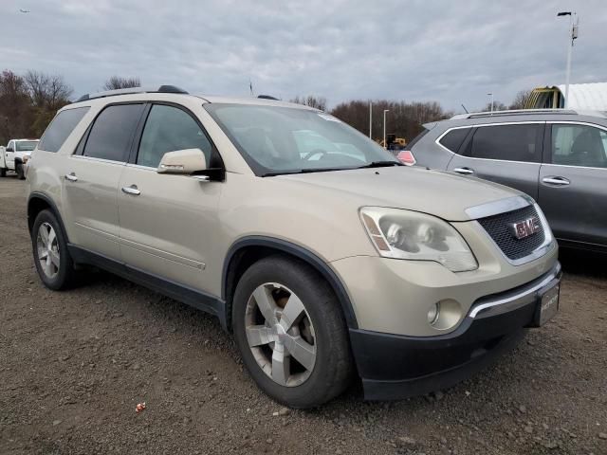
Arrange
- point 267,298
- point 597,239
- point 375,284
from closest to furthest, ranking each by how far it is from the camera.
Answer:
point 375,284 → point 267,298 → point 597,239

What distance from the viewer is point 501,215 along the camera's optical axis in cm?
239

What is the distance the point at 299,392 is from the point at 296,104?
7.71ft

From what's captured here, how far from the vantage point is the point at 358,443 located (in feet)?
7.42

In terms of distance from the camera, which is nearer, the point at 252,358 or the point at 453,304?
the point at 453,304

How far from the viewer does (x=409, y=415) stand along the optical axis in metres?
2.49

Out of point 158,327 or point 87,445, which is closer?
point 87,445

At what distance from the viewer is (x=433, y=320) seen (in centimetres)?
205

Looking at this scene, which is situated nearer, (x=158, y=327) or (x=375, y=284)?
(x=375, y=284)

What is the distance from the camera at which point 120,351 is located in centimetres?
323

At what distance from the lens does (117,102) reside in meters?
3.87

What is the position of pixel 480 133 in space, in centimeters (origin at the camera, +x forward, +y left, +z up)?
(555, -209, 112)

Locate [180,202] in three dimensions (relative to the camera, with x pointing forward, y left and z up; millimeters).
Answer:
(2932, 768, 157)

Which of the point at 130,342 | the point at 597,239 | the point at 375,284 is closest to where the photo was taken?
the point at 375,284

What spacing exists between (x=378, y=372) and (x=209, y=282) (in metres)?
1.20

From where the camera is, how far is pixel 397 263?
6.68ft

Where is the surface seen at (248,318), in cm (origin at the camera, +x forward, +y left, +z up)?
(261, 31, -51)

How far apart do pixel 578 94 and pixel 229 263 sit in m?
26.1

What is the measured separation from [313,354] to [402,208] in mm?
830

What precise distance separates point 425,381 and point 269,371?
86 centimetres

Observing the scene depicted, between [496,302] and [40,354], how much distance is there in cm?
292

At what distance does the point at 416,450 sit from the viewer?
7.24 ft

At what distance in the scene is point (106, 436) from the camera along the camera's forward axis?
232 cm
